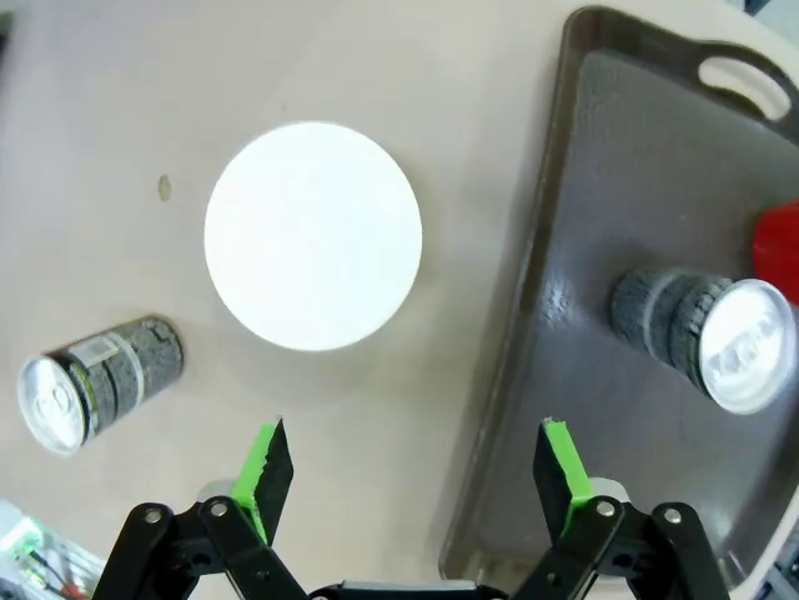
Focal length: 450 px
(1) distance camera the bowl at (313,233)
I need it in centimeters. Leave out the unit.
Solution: 21.7
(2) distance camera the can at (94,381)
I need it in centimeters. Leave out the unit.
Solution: 19.0
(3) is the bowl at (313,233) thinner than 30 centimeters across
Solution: yep
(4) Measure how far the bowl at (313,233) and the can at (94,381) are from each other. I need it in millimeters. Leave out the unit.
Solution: 137
